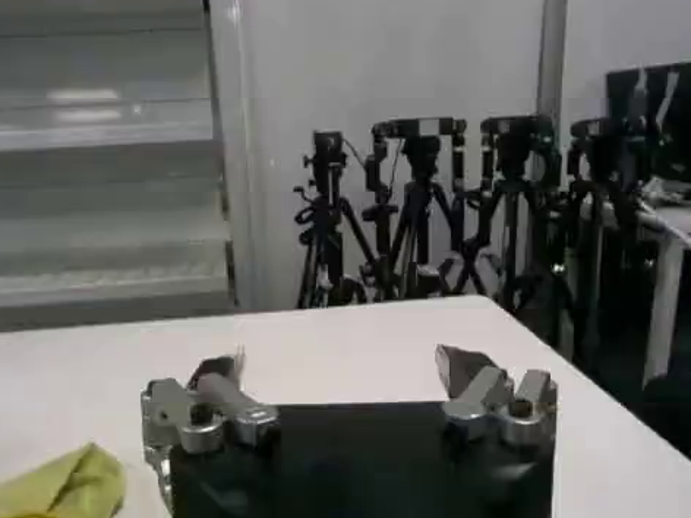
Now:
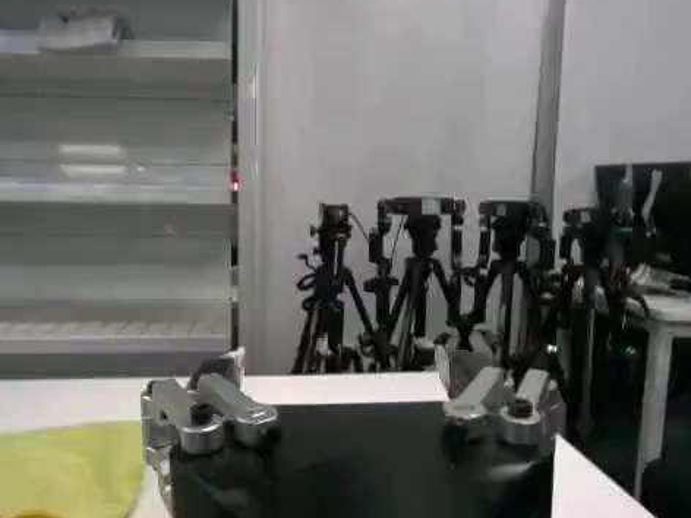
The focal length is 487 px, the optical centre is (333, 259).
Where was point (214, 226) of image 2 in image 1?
[203, 164]
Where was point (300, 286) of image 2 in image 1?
[298, 220]
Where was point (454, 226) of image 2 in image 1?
[455, 147]
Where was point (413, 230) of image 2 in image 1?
[412, 154]
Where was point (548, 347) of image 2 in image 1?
[554, 267]
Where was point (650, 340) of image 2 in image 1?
[661, 256]
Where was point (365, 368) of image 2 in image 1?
[368, 298]
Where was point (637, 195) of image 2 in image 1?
[651, 101]
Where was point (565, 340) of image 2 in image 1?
[573, 258]
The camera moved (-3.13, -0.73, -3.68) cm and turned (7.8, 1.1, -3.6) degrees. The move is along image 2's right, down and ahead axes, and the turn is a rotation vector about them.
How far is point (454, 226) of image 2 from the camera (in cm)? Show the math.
Match in image 1: (455, 147)
Lens distortion: small
Corrected for the turn = (455, 147) rotated by (-7.8, -1.1, 3.6) degrees = (447, 223)
Parallax in x = 447 - 454 = -7 px, too small to triangulate
Depth by eye ~ 149.8 cm
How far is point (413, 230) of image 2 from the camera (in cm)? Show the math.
Match in image 1: (412, 154)
Lens distortion: small
Corrected for the turn = (412, 154) rotated by (-7.8, -1.1, 3.6) degrees = (405, 227)
Parallax in x = 405 - 413 = -8 px, too small to triangulate
Depth by eye ~ 139.5 cm
